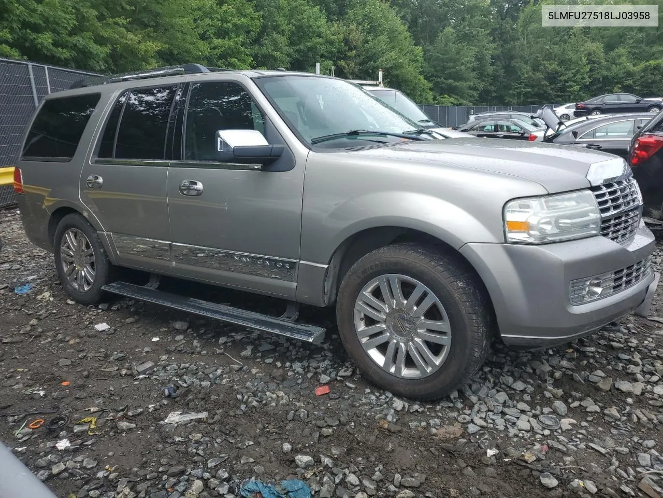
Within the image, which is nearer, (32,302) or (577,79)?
(32,302)

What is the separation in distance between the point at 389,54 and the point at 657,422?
34.5 meters

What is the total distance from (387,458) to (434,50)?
1818 inches

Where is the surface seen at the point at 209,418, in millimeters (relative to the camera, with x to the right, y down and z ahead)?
(-680, 942, 3059)

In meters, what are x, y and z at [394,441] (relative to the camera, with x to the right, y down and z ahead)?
(0.32, 0.98, 2.79)

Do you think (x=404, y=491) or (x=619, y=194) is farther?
(x=619, y=194)

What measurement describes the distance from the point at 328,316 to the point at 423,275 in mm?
1583

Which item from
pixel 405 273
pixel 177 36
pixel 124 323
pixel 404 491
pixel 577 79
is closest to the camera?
pixel 404 491

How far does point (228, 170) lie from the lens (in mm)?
3627

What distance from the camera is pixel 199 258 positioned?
3.92 m

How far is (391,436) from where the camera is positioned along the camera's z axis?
2.83m

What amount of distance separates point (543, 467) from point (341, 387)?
1.23 meters

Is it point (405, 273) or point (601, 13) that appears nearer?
point (405, 273)

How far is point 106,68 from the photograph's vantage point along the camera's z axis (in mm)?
15844

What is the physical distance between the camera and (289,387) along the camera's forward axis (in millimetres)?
3381

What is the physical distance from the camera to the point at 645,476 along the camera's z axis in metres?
2.45

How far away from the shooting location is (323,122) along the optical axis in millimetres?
3684

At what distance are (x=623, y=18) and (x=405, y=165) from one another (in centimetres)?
5710

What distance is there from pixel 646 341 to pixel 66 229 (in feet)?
15.6

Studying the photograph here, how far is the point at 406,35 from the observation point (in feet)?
138

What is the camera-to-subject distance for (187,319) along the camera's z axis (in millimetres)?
4539

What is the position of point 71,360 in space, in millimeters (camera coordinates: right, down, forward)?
(-1847, 792, 3895)

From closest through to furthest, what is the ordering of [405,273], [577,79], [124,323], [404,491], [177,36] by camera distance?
[404,491], [405,273], [124,323], [177,36], [577,79]
